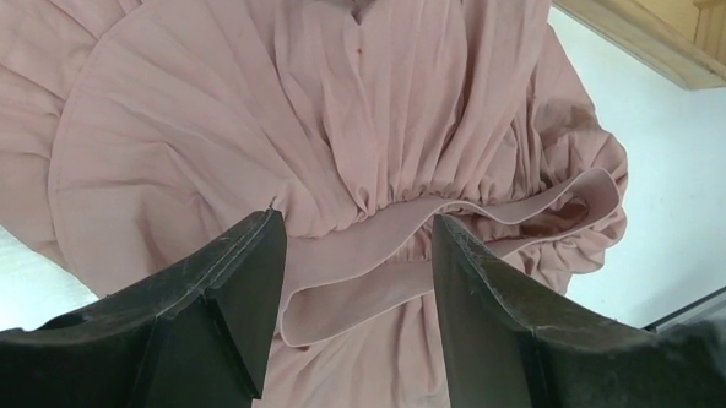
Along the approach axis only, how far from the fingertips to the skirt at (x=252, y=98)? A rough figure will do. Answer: The skirt at (x=252, y=98) is 0.15 m ahead.
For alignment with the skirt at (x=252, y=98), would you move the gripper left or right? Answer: Left, no doubt.
